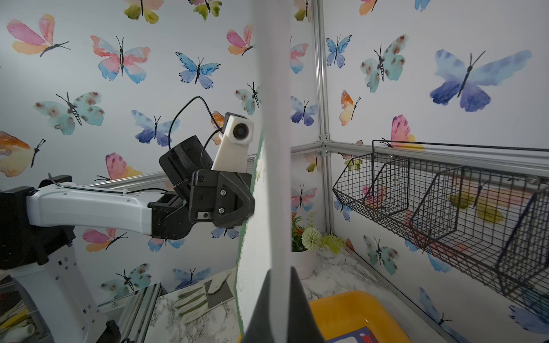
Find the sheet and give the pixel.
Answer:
(256, 251)

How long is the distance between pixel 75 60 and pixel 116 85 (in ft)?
0.332

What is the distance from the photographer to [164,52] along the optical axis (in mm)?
614

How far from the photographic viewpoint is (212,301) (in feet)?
2.004

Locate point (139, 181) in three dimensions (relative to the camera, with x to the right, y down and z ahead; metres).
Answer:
(-0.440, 0.032, 0.618)

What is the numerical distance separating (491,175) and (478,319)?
0.284 m

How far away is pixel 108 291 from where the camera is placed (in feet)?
2.174

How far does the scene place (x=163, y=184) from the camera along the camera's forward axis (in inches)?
25.33

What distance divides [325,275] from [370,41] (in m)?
0.684

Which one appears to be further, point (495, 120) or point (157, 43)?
point (157, 43)

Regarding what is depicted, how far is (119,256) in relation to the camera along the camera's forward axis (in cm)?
65.8

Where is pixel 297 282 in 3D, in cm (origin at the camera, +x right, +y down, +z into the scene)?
(0.9, 4.5, 8.3)

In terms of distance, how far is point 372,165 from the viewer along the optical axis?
0.564 metres

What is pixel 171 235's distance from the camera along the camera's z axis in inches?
11.68

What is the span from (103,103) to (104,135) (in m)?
0.087

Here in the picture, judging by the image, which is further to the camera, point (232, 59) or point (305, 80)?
point (305, 80)

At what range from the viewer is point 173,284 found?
740mm

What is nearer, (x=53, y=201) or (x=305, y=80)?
(x=53, y=201)
